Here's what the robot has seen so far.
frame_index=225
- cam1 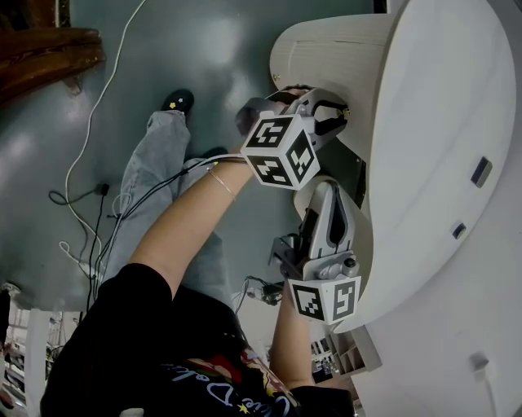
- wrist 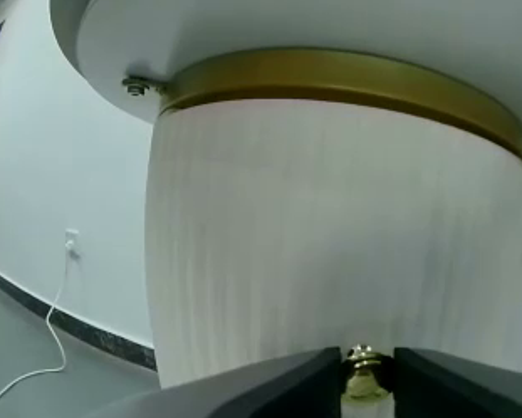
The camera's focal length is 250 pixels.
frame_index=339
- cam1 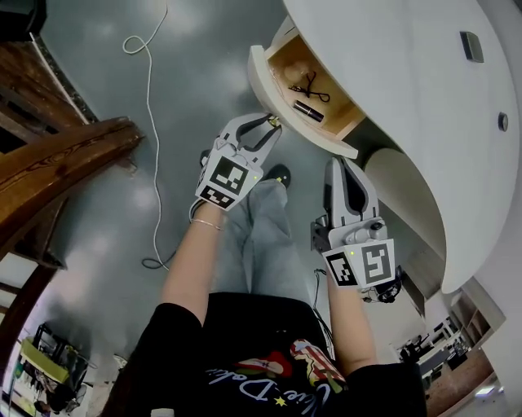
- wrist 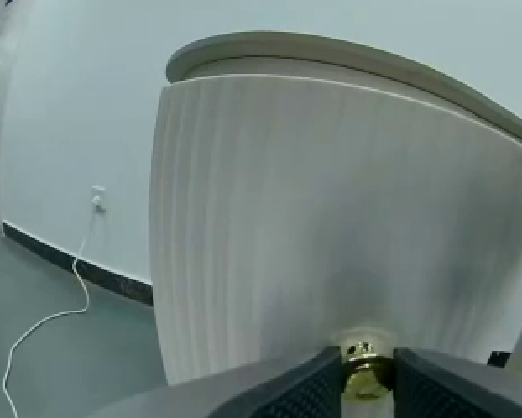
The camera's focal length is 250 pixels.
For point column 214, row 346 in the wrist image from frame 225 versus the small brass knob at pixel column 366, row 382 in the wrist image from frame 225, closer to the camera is the small brass knob at pixel column 366, row 382 in the wrist image from frame 225.
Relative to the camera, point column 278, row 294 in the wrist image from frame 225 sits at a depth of 5 inches.
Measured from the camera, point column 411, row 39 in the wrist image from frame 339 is 25 inches away.
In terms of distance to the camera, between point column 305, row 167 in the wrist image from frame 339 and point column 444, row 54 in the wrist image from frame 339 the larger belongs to point column 444, row 54 in the wrist image from frame 339.
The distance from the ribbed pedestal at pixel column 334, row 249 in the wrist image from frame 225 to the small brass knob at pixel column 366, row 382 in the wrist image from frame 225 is 2 inches.
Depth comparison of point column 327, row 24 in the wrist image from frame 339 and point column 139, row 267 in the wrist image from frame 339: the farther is point column 139, row 267 in the wrist image from frame 339.
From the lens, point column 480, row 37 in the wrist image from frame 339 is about 21 inches away.
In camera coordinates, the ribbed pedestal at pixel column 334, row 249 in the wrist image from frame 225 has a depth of 4 inches.
